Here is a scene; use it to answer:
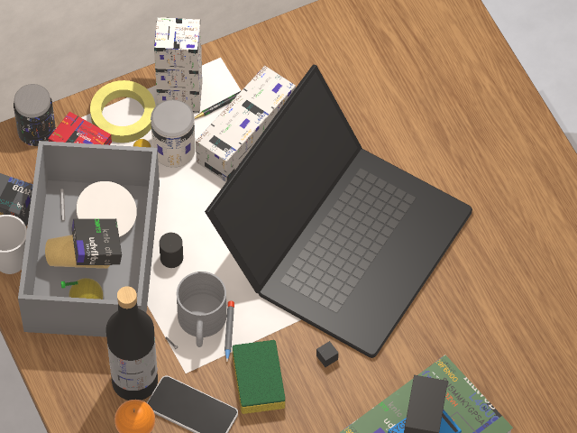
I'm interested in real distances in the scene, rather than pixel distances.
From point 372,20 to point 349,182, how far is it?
0.351 metres

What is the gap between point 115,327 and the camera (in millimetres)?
3694

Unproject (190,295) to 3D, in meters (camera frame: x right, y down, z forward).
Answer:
(-0.164, 0.132, 3.958)

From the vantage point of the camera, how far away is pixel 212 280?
3913 millimetres

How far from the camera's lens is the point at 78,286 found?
3909 mm

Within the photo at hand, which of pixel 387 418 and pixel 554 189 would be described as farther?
pixel 554 189

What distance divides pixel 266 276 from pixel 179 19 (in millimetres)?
461

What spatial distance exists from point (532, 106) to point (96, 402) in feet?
3.097

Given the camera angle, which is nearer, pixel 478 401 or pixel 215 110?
pixel 478 401

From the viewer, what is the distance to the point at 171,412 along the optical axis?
3.853 m

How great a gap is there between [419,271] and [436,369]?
19.3cm

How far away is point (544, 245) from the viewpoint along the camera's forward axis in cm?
402.8

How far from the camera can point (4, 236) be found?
3.975 metres

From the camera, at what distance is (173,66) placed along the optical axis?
4.024m

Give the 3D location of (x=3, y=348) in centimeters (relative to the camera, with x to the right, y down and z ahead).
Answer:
(-59.7, 27.6, 494.3)

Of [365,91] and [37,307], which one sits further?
[365,91]

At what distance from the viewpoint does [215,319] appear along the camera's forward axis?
388.9 cm
